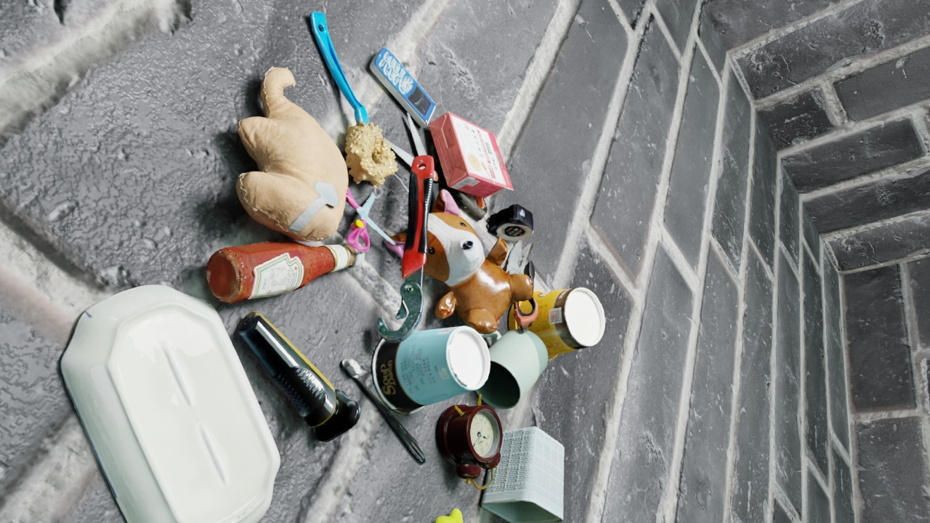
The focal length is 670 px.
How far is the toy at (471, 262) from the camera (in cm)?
93.1
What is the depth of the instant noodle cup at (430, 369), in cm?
84.0
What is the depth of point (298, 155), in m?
0.73
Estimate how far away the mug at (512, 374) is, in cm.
99.0
